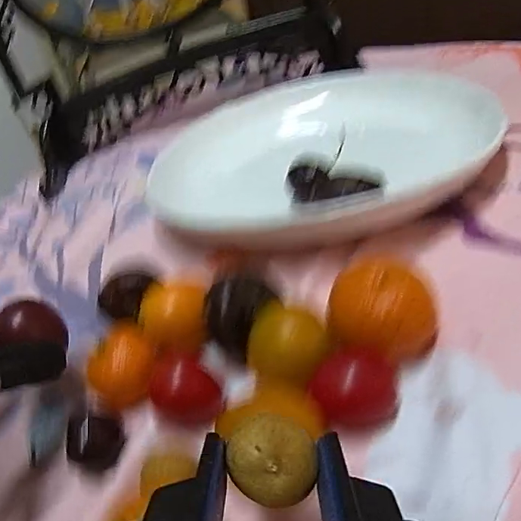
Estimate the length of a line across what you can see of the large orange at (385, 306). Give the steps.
Real size ≈ 4.4 cm
Endpoints: (332, 289), (437, 324)
Size in pixels = √((437 - 332)² + (324 - 289)²) = 111 px
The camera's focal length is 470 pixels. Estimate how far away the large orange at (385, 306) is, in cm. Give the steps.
Distance from the camera = focal length · real size / size in pixels = 470 · 4.4 / 111 = 18.6 cm
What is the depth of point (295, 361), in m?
0.176
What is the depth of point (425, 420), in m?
0.164
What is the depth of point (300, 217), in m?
0.217
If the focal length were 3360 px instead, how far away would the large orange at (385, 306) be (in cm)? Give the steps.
Distance from the camera = focal length · real size / size in pixels = 3360 · 4.4 / 111 = 133.2 cm
